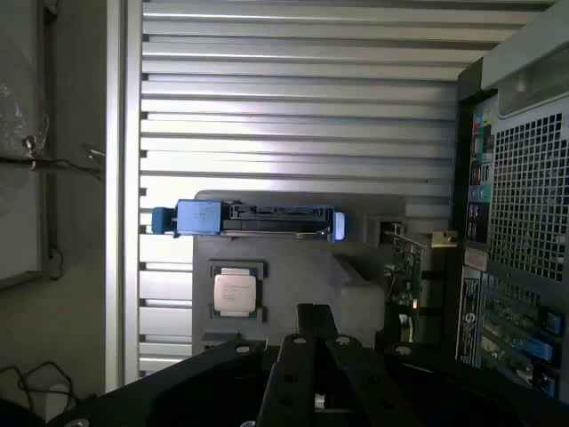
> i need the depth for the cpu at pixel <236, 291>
0.352 metres
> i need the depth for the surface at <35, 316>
1.232 metres
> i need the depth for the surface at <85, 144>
1.178 metres
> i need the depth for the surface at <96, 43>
1.162 metres
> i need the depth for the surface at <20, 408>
1.251 metres
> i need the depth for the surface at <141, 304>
0.380 metres
